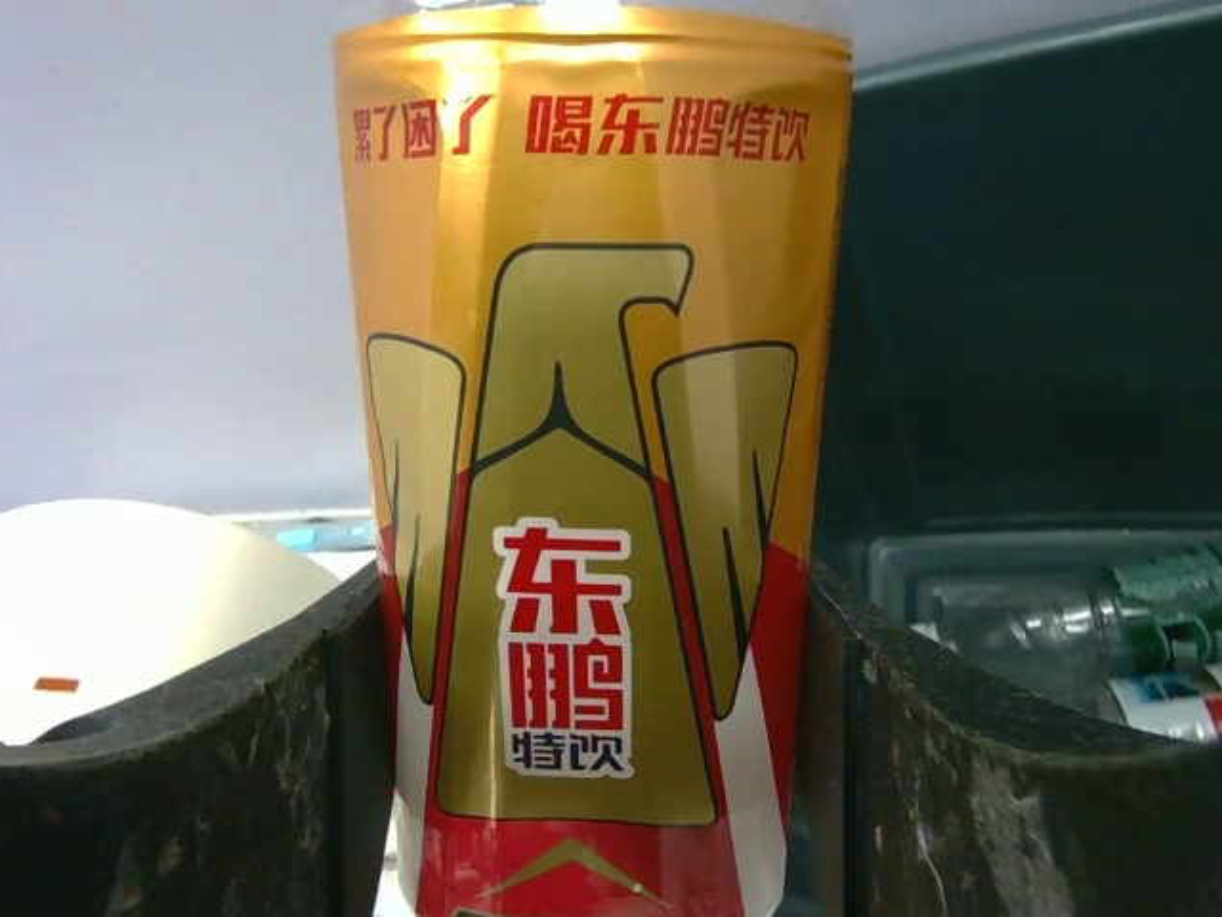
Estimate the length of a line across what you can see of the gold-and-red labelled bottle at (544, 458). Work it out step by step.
Real span ~ 5.5 cm
Edges: (373, 458), (816, 458)
Span in pixels = 816 - 373 = 443 px
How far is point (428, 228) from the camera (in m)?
0.090
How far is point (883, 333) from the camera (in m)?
0.388
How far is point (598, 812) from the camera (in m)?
0.101
